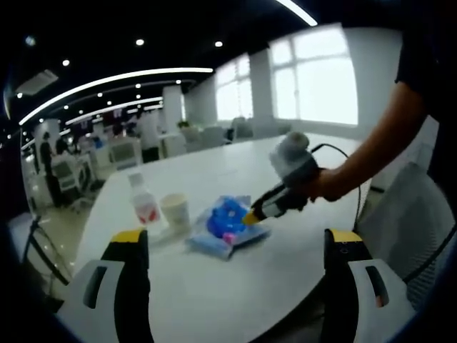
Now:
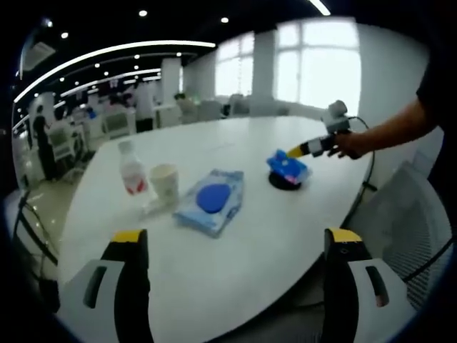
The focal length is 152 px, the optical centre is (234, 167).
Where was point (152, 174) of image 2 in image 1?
[162, 203]
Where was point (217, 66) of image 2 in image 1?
[217, 91]
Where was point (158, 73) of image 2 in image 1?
[160, 101]
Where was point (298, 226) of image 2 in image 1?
[307, 243]
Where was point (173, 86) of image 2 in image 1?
[176, 114]
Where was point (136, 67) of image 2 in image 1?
[138, 96]
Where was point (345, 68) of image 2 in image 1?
[340, 76]
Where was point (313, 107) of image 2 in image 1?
[314, 121]
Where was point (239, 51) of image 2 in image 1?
[236, 74]
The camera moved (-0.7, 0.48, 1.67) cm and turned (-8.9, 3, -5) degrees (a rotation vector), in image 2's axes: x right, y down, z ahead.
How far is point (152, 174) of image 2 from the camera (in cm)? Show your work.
Same point in image 1: (162, 203)
Lens distortion: too large to triangulate
Estimated depth ≈ 30.6 cm
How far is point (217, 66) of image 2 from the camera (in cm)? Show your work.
Same point in image 1: (217, 91)
Lens distortion: too large to triangulate
Estimated depth ≈ 405.1 cm
